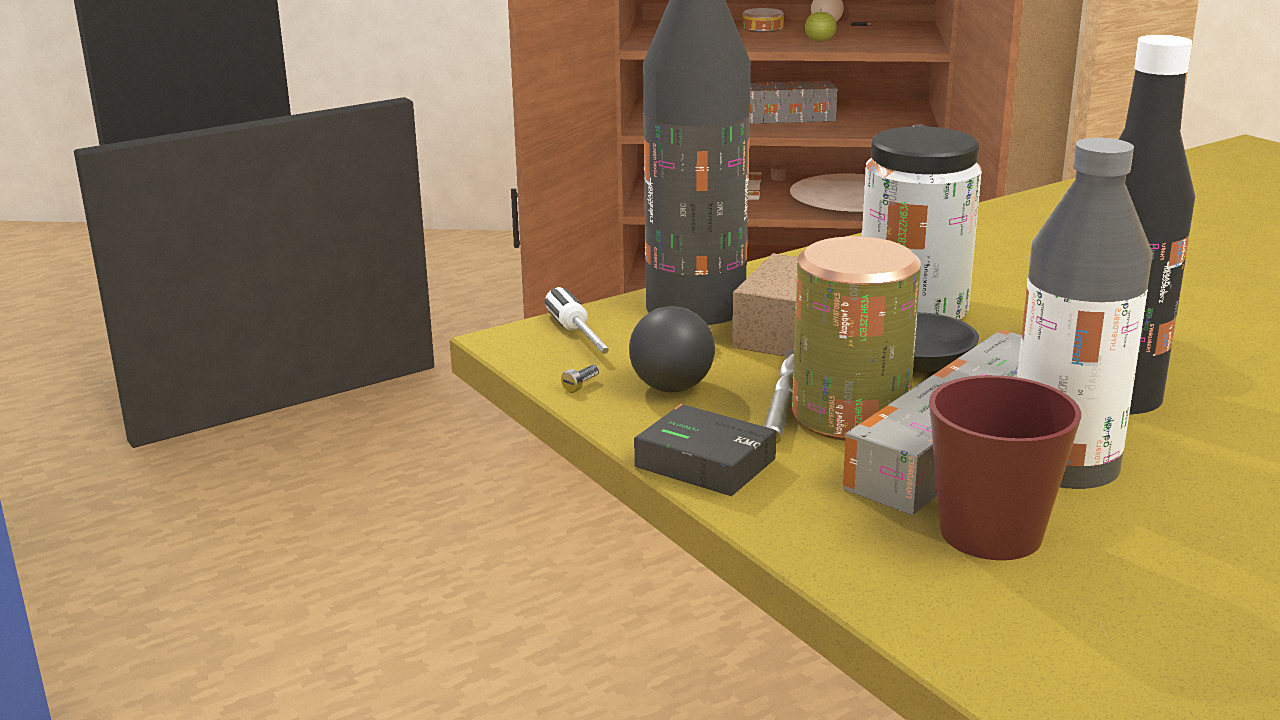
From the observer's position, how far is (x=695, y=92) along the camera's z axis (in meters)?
0.960

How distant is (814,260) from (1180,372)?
11.44 inches

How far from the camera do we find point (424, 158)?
3789 millimetres

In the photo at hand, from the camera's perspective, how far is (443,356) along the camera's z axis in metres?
3.090

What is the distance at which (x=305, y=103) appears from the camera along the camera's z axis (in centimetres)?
375.6

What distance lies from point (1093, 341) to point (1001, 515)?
0.119 m

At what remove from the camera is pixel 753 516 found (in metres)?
0.784

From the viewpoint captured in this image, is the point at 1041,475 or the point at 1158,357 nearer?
the point at 1041,475

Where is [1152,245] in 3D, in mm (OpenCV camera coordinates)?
(309, -69, 845)

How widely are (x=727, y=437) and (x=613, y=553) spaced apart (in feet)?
5.092

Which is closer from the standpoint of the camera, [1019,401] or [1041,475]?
[1041,475]

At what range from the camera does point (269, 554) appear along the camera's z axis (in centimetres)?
236.0

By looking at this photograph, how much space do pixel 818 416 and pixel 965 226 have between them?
0.217m

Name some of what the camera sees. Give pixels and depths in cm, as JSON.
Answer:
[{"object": "bottle", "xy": [1089, 306], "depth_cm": 76.1}, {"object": "box", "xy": [705, 449], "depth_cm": 81.2}]

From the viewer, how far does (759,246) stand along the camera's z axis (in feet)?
10.401

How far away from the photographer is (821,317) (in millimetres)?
835

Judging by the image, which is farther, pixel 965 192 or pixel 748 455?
pixel 965 192

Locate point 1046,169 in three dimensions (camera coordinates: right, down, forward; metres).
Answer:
(1.044, -0.489, 3.598)
